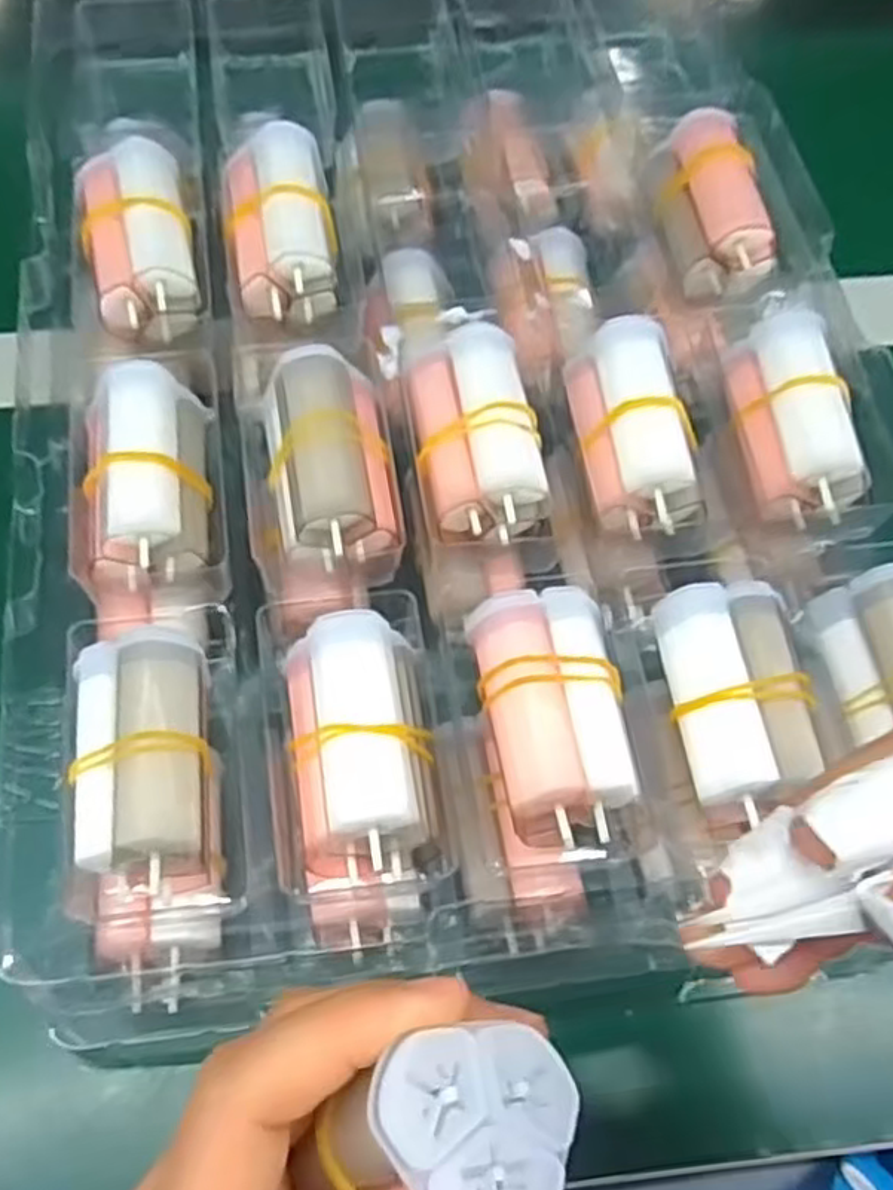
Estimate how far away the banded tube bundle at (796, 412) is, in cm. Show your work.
Edge pixels: (773, 295), (830, 521)
Real span: about 7.3 cm
Apparent span = sqrt((830 - 773)^2 + (521 - 295)^2) = 233 px
Focal length: about 920 px
Distance = focal length * real span / apparent span = 920 * 7.3 / 233 = 28.8 cm
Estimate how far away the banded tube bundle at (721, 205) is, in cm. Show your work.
Edge pixels: (681, 117), (740, 291)
Real span: about 6.5 cm
Apparent span = sqrt((740 - 681)^2 + (291 - 117)^2) = 184 px
Distance = focal length * real span / apparent span = 920 * 6.5 / 184 = 32.5 cm
